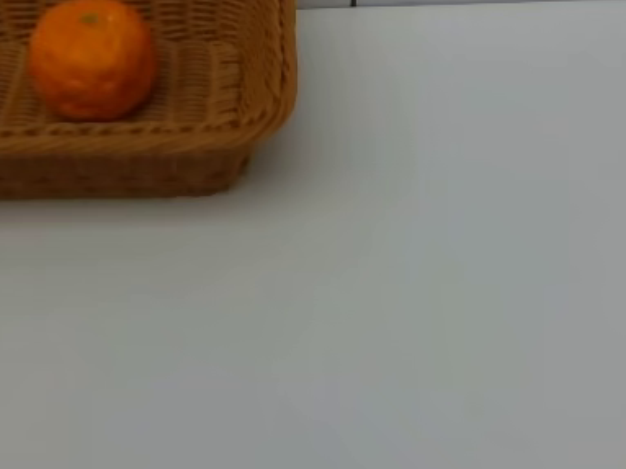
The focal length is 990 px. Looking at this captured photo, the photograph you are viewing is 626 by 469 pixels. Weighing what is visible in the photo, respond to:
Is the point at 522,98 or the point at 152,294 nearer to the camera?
the point at 152,294

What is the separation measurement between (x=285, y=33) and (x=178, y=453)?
0.24m

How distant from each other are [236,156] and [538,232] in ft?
0.53

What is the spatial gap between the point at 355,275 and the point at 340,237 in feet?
0.09

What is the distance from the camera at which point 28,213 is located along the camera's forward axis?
539 mm

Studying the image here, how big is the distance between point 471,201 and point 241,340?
0.15m

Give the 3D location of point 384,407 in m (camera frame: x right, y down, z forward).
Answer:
(0.032, 0.078, 0.450)

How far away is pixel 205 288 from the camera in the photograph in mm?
501

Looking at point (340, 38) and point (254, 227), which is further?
point (340, 38)

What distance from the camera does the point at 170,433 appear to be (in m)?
0.44

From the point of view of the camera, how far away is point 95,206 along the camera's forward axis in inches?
21.36

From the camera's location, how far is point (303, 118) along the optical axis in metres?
0.60

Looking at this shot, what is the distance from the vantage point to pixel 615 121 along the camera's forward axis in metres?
0.59

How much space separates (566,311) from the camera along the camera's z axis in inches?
19.33

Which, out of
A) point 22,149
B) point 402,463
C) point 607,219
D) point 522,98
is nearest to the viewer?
point 402,463

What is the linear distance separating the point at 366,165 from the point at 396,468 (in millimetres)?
196

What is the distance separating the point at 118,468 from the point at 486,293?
0.20 m

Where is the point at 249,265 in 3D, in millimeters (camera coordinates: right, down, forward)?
(-33, 16, 512)

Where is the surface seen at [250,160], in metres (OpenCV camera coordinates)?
(-0.036, -0.042, 0.570)

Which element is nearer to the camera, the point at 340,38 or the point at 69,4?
the point at 69,4

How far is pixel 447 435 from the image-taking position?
1.443 ft

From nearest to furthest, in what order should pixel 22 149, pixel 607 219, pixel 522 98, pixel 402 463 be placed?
1. pixel 402 463
2. pixel 22 149
3. pixel 607 219
4. pixel 522 98

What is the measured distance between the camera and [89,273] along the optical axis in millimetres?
507
